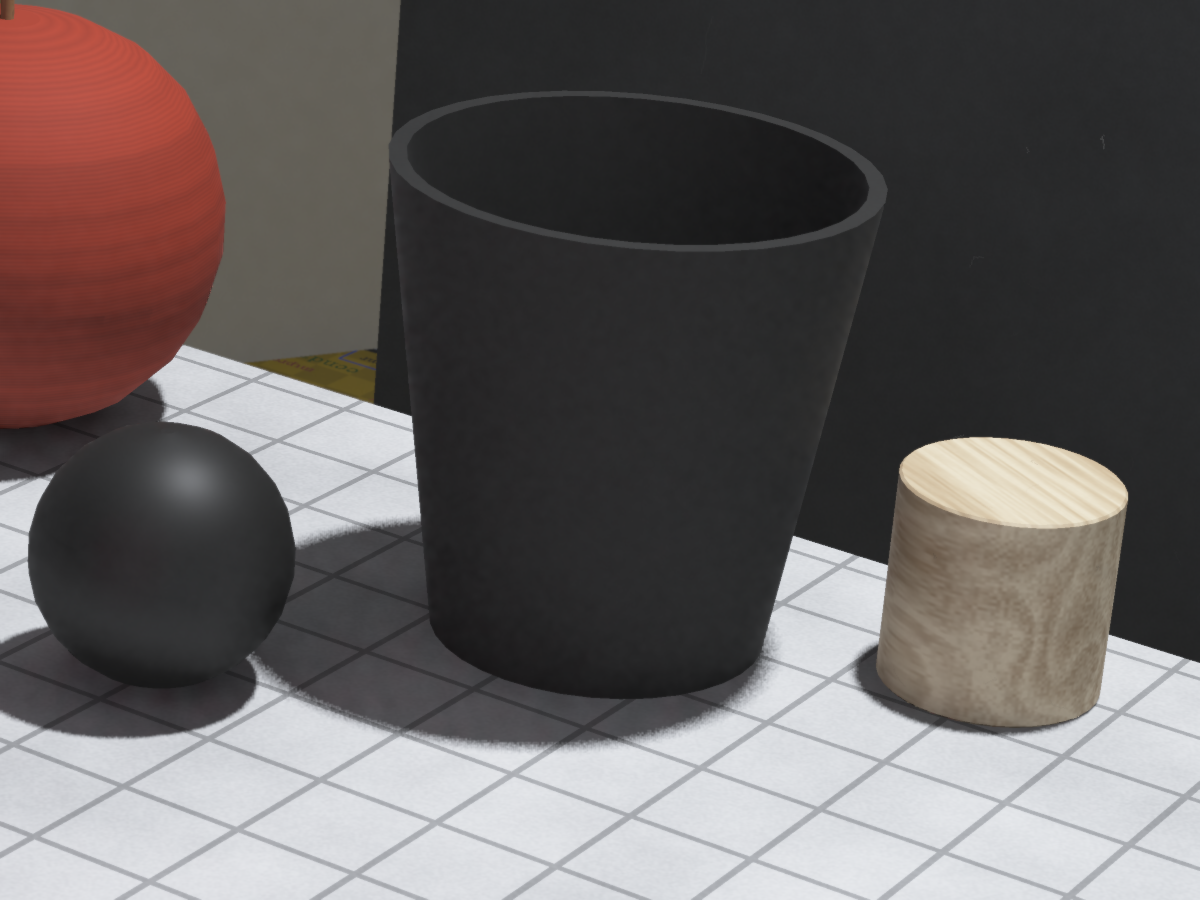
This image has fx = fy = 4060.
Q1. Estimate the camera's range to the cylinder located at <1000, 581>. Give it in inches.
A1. Approx. 25.9 in

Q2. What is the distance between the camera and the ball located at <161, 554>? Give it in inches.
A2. Approx. 24.8 in

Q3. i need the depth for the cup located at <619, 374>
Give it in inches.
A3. Approx. 25.0 in

